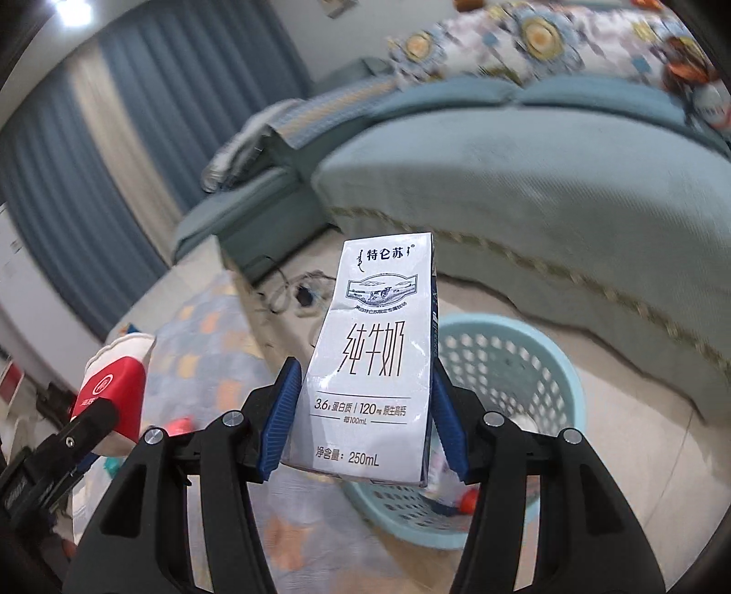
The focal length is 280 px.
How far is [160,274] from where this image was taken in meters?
1.803

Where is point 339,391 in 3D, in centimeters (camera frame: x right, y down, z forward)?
(-1.0, 3.8, 10.9)

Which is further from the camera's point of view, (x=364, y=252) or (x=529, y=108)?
(x=529, y=108)

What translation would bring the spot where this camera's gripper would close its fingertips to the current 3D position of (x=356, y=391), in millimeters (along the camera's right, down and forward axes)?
(-5, 1, -22)

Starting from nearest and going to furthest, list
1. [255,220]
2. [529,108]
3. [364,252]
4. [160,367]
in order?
[364,252], [160,367], [529,108], [255,220]

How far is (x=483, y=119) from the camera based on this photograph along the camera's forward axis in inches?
23.35

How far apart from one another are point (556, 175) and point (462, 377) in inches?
14.76

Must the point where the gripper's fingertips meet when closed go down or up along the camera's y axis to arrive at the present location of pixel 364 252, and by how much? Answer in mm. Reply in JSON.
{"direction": "up", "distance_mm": 62}

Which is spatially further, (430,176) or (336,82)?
(336,82)

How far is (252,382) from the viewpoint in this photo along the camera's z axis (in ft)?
0.993

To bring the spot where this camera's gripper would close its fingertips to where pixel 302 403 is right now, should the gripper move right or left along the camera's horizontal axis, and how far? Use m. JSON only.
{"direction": "left", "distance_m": 0.027}

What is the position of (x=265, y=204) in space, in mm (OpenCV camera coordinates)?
(-451, -422, 1175)

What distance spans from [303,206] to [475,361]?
3.767 ft

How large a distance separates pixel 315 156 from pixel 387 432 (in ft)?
3.821

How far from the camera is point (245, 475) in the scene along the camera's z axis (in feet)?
0.199

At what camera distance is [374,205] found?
0.883 m

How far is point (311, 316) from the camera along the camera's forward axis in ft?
3.309

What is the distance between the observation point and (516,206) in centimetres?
46.2

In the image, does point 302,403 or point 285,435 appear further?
point 302,403

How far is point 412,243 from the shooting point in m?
0.154

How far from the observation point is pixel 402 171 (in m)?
0.660

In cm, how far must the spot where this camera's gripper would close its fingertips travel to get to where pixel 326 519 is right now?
14.3

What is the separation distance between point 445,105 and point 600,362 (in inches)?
35.32

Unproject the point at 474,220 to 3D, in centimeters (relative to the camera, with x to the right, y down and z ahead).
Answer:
(24.6, -17.2, 58.7)

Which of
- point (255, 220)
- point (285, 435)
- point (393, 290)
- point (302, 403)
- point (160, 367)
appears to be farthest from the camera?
point (255, 220)

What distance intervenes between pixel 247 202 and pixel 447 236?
89.2 centimetres

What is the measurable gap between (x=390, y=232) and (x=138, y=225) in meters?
1.954
